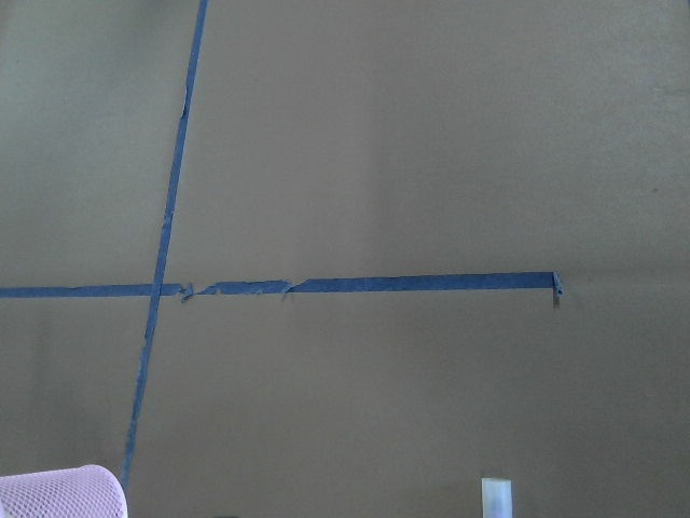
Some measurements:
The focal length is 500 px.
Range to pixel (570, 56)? Approximately 33.5 cm.
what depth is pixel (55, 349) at Approximately 44.4 cm.
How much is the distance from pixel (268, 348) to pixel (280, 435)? Approximately 6.1 cm.
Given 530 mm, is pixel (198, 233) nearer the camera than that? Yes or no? Yes.
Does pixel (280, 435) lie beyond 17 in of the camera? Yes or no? No.
